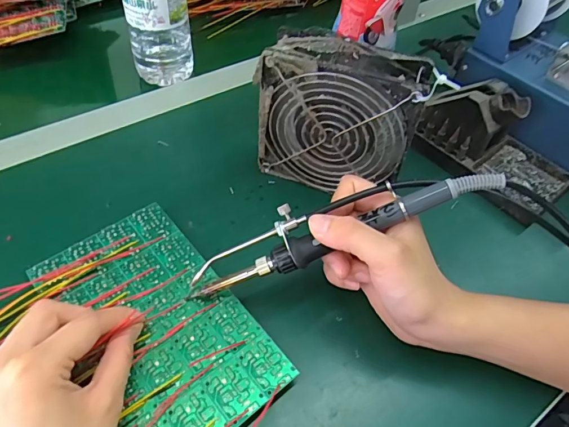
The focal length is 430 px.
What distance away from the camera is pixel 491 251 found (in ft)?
1.246

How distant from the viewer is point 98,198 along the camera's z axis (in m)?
0.364

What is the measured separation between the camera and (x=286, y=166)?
0.378 m

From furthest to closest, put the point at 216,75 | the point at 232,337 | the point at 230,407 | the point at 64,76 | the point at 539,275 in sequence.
1. the point at 64,76
2. the point at 216,75
3. the point at 539,275
4. the point at 232,337
5. the point at 230,407

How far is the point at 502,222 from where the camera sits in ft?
1.210

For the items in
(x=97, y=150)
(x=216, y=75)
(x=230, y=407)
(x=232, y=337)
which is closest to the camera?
(x=230, y=407)

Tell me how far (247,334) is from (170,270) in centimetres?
7.4

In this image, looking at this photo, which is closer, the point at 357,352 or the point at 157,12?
the point at 357,352

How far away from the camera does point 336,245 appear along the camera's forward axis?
25.9cm

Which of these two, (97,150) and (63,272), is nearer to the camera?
(63,272)

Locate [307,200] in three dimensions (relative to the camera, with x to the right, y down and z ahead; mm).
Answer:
(20, -11, 377)

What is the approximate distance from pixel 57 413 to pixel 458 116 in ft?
1.197

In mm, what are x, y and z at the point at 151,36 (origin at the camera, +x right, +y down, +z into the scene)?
(-142, -189, 459)

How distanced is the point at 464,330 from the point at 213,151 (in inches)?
10.38

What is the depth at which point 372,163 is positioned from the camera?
34.1 cm

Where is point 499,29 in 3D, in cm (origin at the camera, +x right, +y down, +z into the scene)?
(19.7, -16.9, 39.3)

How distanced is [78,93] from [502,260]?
533mm

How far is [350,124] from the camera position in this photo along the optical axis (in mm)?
323

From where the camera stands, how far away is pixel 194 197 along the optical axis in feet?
1.237

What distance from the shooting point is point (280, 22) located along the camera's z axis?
0.624m

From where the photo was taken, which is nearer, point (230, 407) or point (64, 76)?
point (230, 407)

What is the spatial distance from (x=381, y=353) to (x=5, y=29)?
1.709 ft

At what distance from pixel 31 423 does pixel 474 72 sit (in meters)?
0.445
